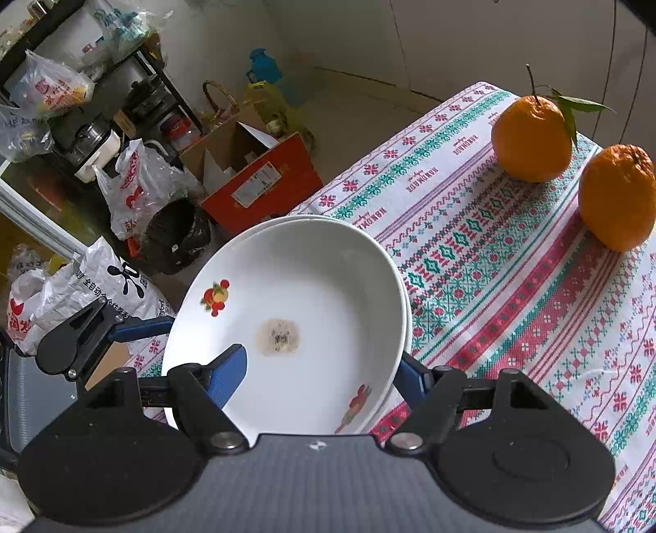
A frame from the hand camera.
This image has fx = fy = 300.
[request] How much distance lies between the spot at pixel (363,104) and the spot at pixel (295,158), point to point in centimeters?
[reply] 74.2
[request] What's the additional depth of the spot at pixel (482,157) compared with the spot at pixel (443,353) in centimeters?
[reply] 5.7
[request] Tell me the distance from the viewpoint to the spot at pixel (347,189). Use centimeters.
[reply] 29.0
[request] Please report the distance between the lens and the spot at pixel (295,158). Use centimeters.
[reply] 75.7
[request] Which is the far one, the spot at pixel (409,201) or the spot at pixel (363,104)?
[reply] spot at pixel (363,104)
[request] does the spot at pixel (277,123) sit further than 68 cm away from the lens
(yes/no)
[reply] yes
[request] If you measured straight from the spot at pixel (482,157) to the spot at pixel (277,123) with a ruler, what would you get in centimeters?
[reply] 99.4
